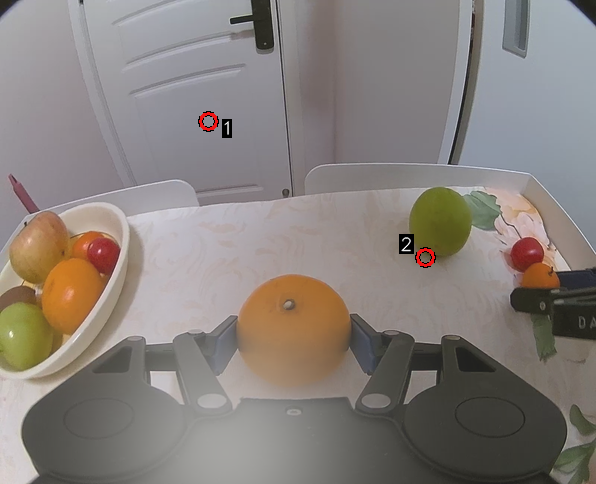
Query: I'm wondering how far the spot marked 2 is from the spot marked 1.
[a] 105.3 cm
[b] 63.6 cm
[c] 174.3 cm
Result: [a]
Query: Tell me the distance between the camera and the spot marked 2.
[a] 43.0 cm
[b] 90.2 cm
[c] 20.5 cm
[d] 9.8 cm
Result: [c]
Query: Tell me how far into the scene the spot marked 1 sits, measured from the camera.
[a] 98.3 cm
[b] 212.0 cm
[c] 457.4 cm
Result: [a]
